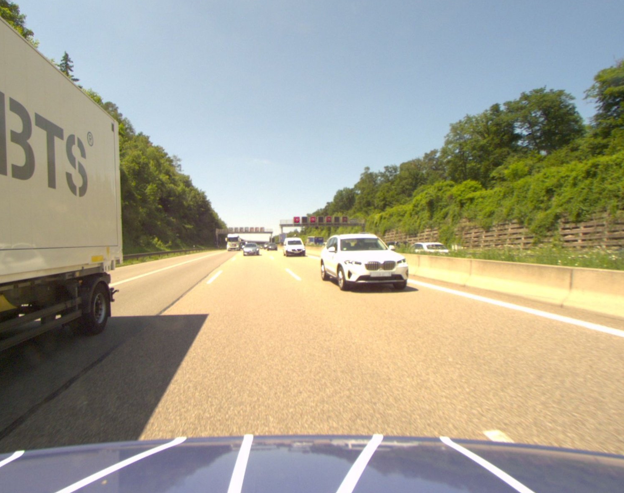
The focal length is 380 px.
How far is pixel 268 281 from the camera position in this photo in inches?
596

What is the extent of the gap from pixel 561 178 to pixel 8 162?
4760 cm

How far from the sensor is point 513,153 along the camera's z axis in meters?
87.0

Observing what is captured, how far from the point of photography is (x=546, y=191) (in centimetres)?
4387

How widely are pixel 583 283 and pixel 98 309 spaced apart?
29.9ft

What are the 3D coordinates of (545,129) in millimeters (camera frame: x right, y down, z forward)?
(43845, -22827, 83182)

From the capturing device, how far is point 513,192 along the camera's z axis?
49447 mm

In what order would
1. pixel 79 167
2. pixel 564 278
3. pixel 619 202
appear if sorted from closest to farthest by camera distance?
pixel 79 167, pixel 564 278, pixel 619 202

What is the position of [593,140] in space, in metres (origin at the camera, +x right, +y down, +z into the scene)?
(47.20, -18.35, 75.38)

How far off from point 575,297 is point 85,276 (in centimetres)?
914

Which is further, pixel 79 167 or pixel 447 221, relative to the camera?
pixel 447 221

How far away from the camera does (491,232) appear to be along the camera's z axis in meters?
51.8

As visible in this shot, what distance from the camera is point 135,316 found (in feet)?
27.2

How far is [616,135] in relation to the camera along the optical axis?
73.6 m

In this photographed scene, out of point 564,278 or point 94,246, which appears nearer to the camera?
point 94,246

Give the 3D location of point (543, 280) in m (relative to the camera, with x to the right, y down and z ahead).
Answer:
(4.89, 0.74, 9.37)

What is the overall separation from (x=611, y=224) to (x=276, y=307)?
120 feet

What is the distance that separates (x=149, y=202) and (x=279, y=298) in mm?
59693

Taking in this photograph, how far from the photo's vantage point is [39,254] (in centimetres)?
424

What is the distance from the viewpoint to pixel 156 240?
57210 mm

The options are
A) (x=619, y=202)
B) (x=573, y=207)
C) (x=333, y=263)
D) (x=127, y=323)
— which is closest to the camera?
(x=127, y=323)

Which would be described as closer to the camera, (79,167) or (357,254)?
(79,167)

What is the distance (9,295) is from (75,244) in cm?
160
